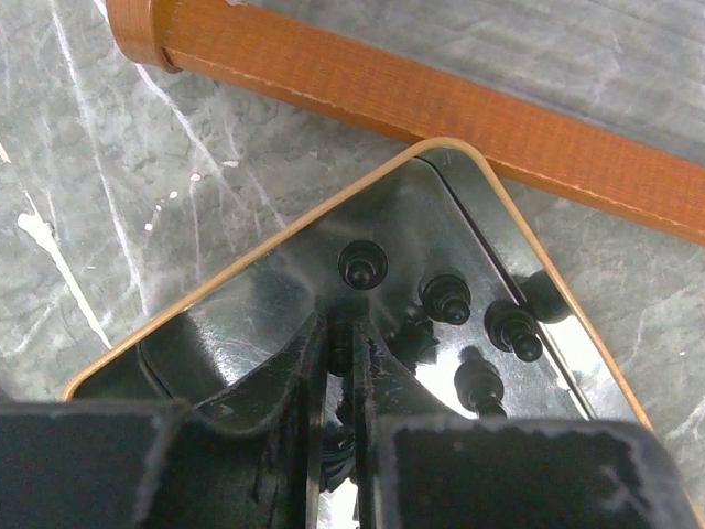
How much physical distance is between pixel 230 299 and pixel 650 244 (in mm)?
142

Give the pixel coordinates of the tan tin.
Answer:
(226, 274)

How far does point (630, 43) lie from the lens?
0.488 feet

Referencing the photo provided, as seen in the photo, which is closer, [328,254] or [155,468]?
[155,468]

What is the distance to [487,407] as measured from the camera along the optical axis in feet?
0.497

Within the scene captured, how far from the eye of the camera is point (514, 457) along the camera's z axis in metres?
0.032

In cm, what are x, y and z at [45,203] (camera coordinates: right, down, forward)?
(-9.7, -1.9, 15.1)

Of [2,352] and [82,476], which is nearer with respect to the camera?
[82,476]

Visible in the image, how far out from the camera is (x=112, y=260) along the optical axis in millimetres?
155

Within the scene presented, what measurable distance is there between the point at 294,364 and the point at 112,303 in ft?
0.286

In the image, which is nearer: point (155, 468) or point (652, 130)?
point (155, 468)

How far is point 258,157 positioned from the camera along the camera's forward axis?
15.1 cm

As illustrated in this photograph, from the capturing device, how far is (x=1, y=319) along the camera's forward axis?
15.6cm

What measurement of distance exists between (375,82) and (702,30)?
112 millimetres

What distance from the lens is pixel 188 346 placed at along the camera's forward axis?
0.515 ft

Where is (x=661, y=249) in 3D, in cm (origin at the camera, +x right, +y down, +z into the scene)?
(10.6, -0.5, 16.0)

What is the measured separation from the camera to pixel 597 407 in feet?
0.522

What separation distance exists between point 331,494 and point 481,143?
12.4 centimetres
